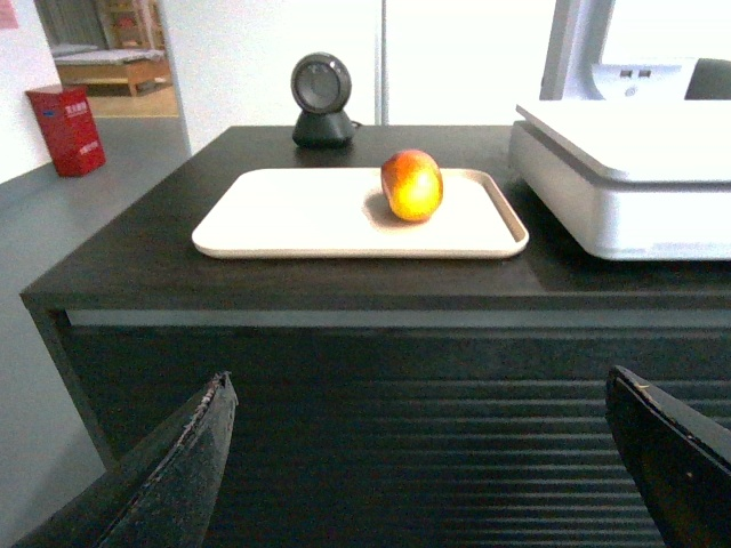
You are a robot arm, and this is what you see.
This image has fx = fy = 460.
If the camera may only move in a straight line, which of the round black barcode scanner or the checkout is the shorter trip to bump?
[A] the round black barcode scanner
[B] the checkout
[B] the checkout
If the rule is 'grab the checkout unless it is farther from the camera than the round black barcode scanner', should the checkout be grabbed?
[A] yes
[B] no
[A] yes
